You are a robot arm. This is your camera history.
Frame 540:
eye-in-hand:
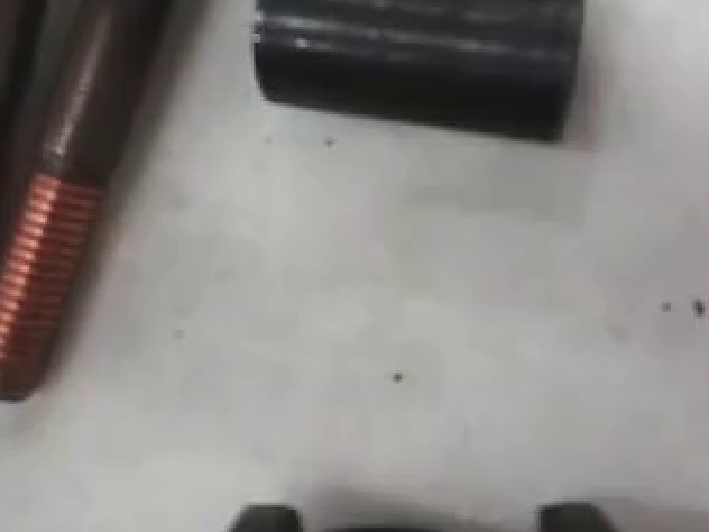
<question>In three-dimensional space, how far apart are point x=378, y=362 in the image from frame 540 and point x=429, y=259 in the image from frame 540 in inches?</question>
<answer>0.5 inches.</answer>
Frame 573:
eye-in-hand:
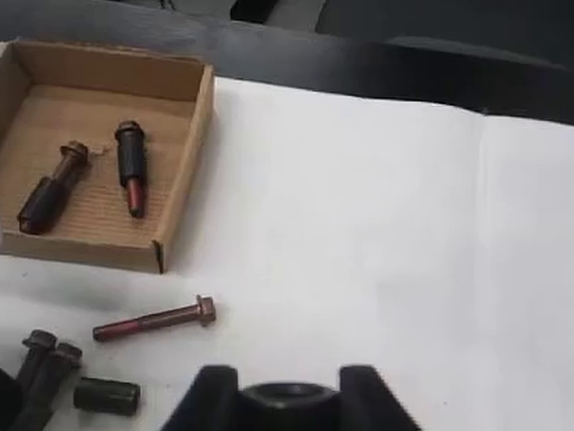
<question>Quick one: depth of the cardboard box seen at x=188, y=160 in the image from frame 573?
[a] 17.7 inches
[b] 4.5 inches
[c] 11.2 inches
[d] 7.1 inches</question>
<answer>a</answer>
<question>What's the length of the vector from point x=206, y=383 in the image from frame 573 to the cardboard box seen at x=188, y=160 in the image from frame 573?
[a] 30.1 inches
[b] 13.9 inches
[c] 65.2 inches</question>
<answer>b</answer>
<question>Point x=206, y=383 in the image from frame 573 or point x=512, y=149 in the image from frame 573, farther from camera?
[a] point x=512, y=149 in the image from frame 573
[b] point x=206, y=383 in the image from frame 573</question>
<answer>a</answer>
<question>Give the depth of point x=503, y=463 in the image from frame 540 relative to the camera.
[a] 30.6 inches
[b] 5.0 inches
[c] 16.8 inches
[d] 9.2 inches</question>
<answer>b</answer>
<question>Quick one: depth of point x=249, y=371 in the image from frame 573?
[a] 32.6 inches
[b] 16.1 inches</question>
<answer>b</answer>
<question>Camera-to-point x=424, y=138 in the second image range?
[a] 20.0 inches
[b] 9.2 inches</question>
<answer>a</answer>
